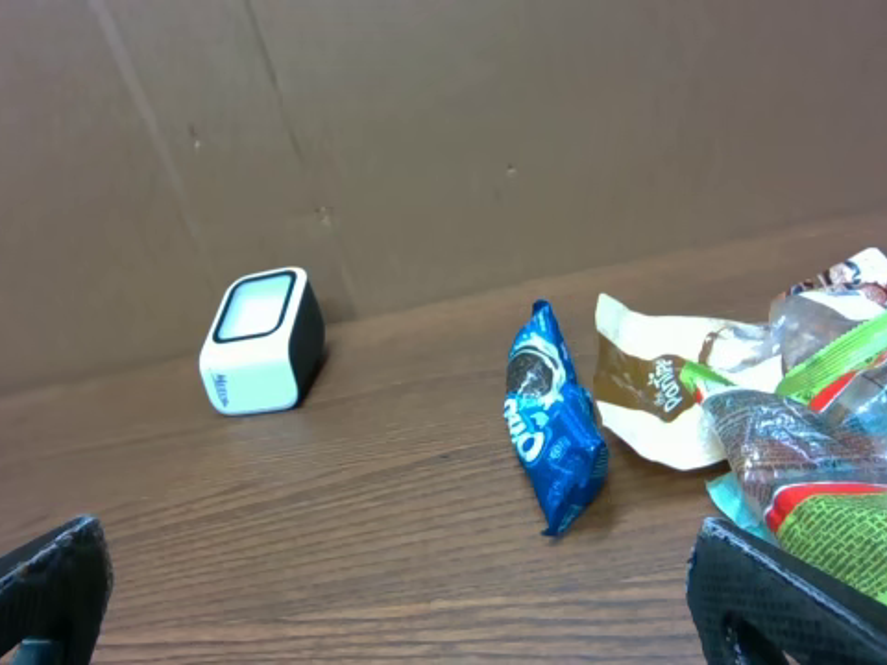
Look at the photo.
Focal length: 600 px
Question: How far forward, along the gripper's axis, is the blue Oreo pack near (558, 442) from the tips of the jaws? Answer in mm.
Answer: 199 millimeters

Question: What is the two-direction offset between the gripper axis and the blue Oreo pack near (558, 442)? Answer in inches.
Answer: 3.4 inches right, 4.7 inches down

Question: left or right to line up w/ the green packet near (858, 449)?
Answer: right

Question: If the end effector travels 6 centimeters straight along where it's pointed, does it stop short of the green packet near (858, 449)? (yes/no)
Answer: yes

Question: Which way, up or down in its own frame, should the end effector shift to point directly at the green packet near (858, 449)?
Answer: down

